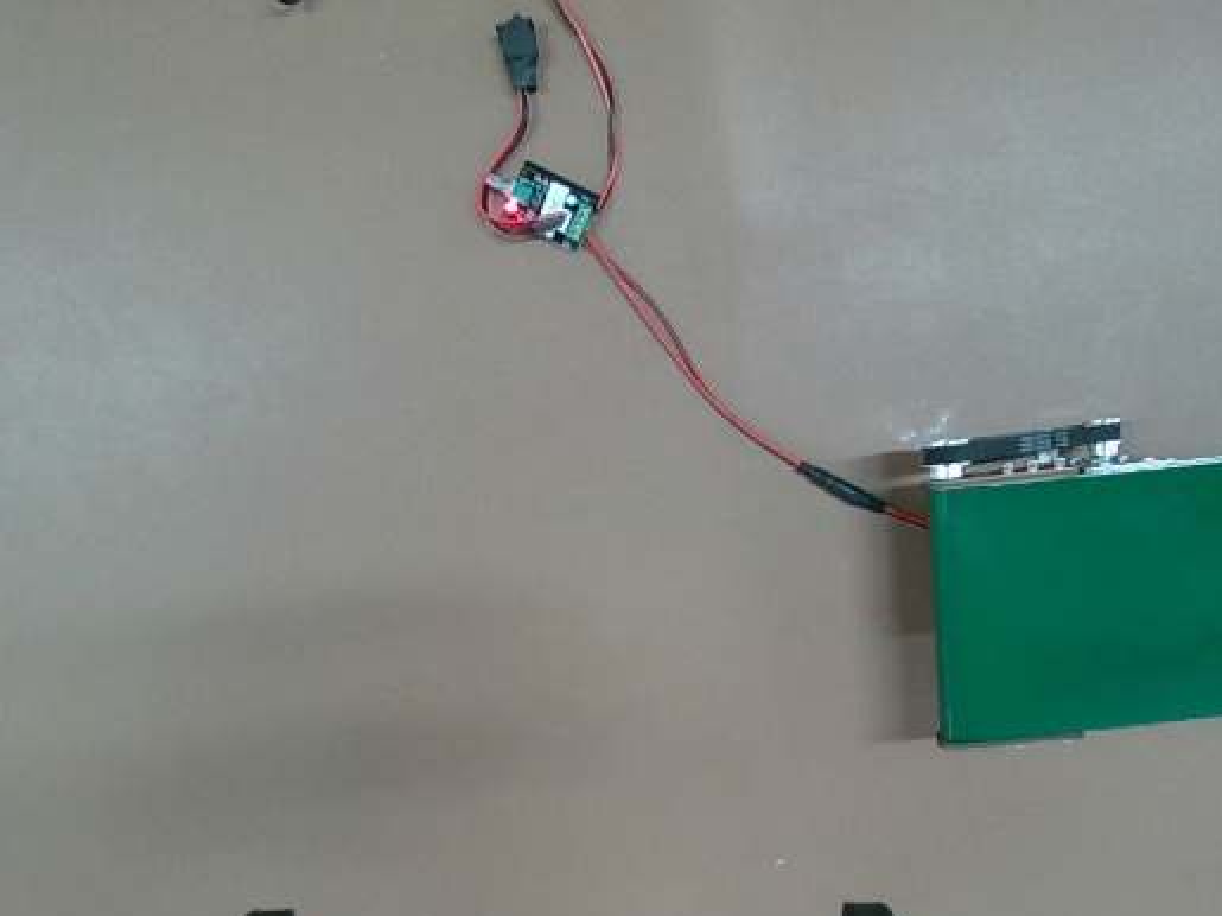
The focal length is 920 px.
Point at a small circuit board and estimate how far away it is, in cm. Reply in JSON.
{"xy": [556, 202], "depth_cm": 53.9}
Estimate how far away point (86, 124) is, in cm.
54.5
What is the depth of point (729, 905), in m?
0.634
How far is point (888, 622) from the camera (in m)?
0.593
